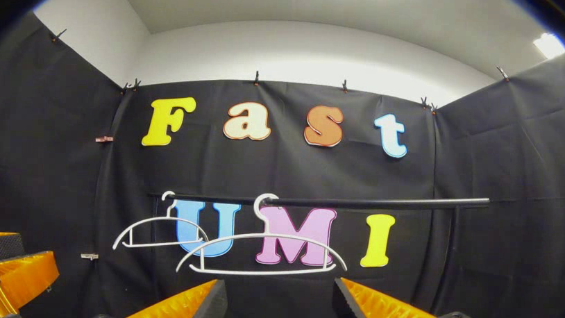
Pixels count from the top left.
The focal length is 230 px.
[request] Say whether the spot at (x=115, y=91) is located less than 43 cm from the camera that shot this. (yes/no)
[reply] No.
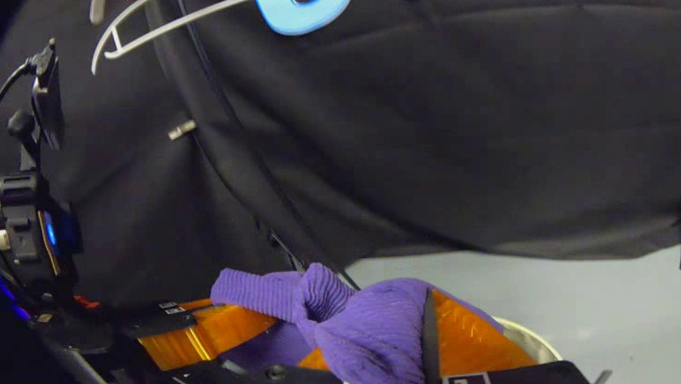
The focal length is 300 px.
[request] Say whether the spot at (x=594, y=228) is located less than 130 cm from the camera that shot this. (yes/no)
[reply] Yes.
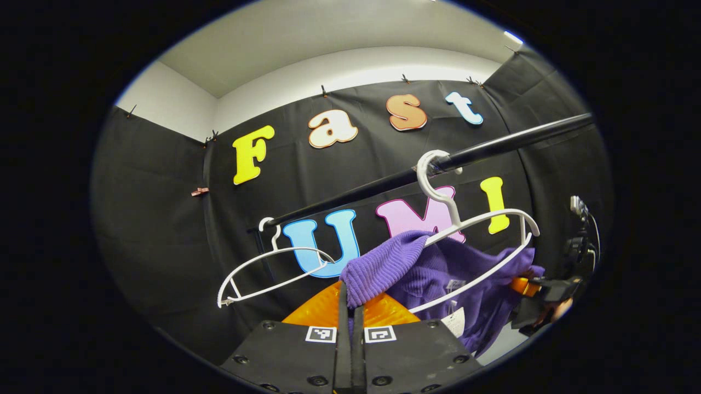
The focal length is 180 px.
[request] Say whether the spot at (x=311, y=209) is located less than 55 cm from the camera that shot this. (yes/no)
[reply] Yes.
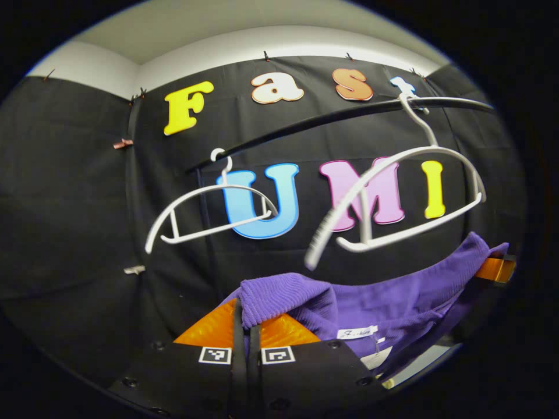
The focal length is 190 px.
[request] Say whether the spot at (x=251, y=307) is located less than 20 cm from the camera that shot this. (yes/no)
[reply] Yes.
